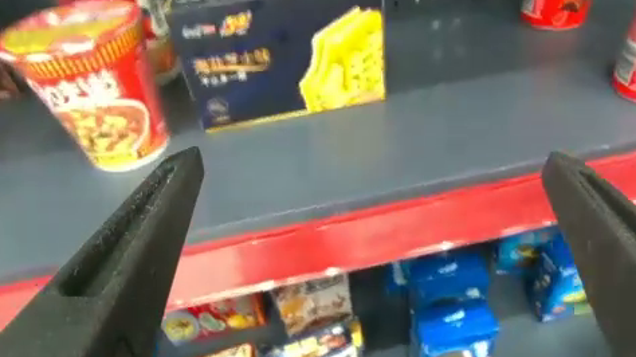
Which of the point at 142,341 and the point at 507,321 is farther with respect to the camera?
the point at 507,321

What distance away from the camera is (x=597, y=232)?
0.095 m

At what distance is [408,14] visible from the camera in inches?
20.51

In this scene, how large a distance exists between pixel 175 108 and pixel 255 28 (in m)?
0.126

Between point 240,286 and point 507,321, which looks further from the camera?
point 507,321

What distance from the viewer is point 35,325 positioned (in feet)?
0.235

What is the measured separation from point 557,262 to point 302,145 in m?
0.435

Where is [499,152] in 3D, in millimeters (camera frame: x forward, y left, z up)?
(321, -135, 19)

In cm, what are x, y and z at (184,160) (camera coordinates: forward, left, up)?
(11.3, 3.4, 0.4)

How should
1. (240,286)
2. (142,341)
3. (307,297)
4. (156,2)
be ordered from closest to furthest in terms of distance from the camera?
(142,341) → (240,286) → (156,2) → (307,297)

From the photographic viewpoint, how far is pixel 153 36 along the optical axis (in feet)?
1.358

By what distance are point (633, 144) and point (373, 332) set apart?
456 millimetres

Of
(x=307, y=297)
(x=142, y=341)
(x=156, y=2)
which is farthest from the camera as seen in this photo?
(x=307, y=297)

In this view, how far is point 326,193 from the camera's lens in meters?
0.305

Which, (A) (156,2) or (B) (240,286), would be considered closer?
(B) (240,286)

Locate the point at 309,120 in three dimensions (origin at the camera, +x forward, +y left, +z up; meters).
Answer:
(0.376, 0.007, 0.049)

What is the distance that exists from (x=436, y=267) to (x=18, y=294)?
18.53 inches

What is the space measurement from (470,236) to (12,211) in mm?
336

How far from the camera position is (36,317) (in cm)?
7.3

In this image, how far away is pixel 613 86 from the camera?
1.200 feet

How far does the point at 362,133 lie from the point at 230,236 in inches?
5.33

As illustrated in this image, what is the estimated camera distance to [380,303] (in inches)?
27.26

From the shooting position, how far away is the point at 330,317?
2.066ft
